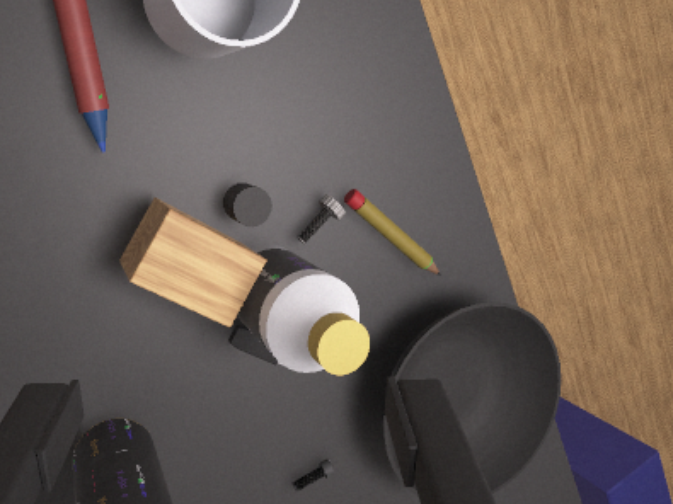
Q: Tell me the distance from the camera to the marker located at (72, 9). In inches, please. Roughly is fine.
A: approximately 12 in
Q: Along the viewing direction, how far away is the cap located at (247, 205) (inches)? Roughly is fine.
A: approximately 15 in
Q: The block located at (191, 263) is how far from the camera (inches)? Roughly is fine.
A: approximately 13 in
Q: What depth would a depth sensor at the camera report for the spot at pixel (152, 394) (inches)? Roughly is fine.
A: approximately 16 in
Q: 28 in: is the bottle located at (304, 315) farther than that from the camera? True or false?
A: false
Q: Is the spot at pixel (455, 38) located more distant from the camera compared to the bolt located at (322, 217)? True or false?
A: true
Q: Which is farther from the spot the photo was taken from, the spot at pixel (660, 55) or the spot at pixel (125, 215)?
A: the spot at pixel (660, 55)
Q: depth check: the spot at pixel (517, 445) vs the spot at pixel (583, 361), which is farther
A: the spot at pixel (583, 361)
